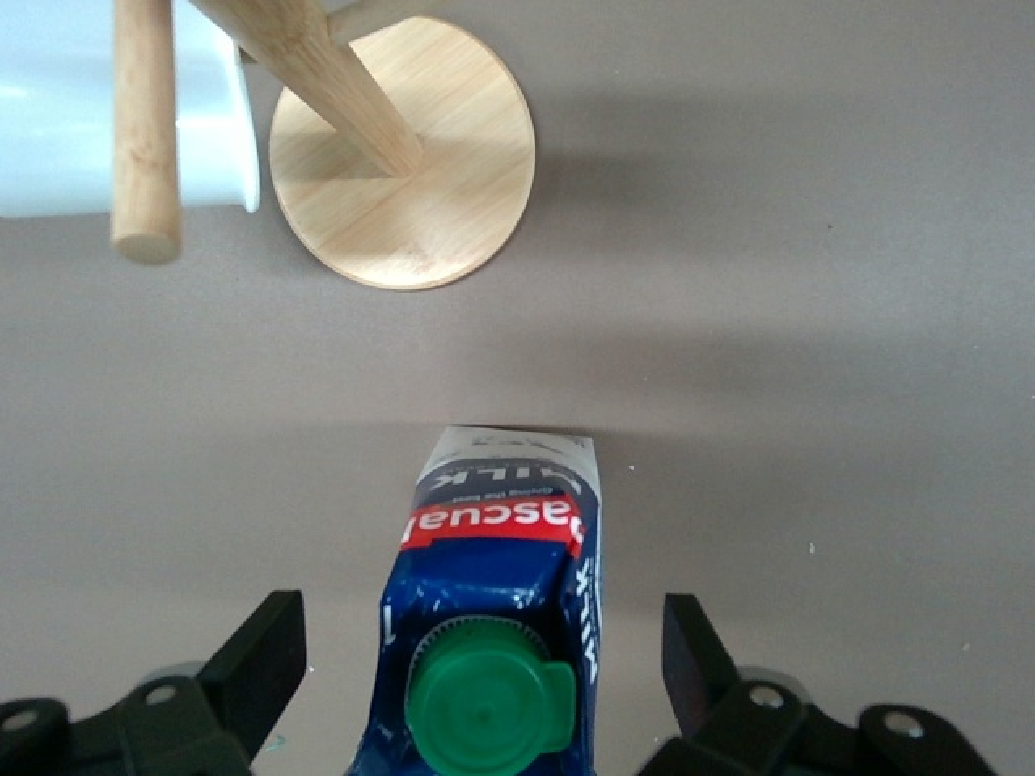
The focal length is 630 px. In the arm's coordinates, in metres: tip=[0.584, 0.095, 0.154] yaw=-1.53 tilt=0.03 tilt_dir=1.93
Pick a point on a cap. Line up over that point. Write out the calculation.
Cap: at (485, 708)
Where the gripper would land: (483, 631)
Offset right in the image: about 0.004 m
Offset up in the image: about 0.003 m
Image right, in the arm's axes = (cos(yaw), sin(yaw)) = (cos(-1.53), sin(-1.53)) = (0.041, -0.999)
Image up, in the arm's axes = (-sin(yaw), cos(yaw)) = (0.999, 0.041)
Move = offset right * image right + offset up * image up = 0.004 * (0.041, -0.999) + 0.003 * (0.999, 0.041) = (0.003, -0.004) m
Target = tip + move = (0.584, 0.095) + (0.003, -0.004) = (0.587, 0.091) m
Distance to move = sqrt(0.003^2 + (-0.004)^2) = 0.005 m
Lined up before moving (within 0.02 m)? 0.005 < 0.02, so yes
